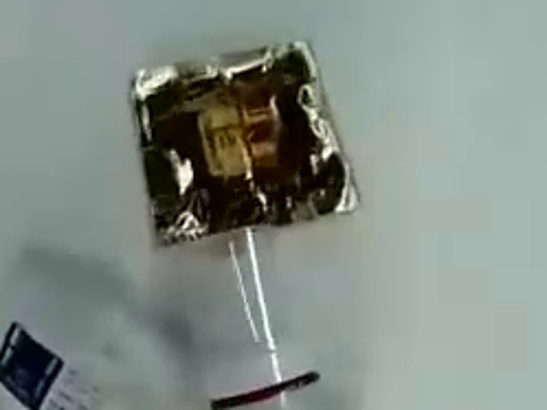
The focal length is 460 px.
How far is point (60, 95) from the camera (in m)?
0.14
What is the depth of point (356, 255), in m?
0.14
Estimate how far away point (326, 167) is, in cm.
14.4
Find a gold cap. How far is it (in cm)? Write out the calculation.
Location: (242, 141)
Edges: (140, 160), (333, 125)
Span in pixels = sqrt((333 - 140)**2 + (160 - 125)**2) = 196 px
Actual span ~ 6.2 cm
Distance = focal length * actual span / span in pixels = 460 * 6.2 / 196 = 14.6 cm
